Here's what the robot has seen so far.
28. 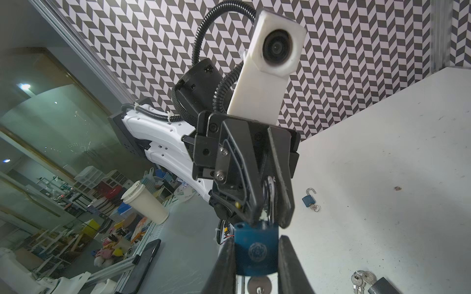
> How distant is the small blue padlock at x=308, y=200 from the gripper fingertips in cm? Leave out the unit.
35.0
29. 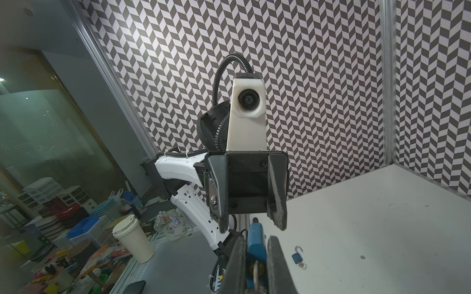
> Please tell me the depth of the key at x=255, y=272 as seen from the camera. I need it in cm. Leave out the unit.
6.5
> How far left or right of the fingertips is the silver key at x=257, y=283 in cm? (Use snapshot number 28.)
0.2 to the right
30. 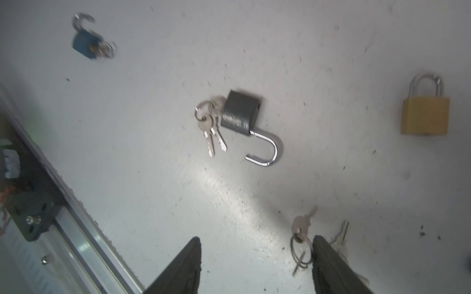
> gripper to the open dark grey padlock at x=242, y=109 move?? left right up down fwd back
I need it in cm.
0.7 to the left, then 5.8 up, then 8.1 forward
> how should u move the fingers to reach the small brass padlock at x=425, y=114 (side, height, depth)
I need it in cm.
11.7 to the right, then 6.2 up, then 4.7 forward
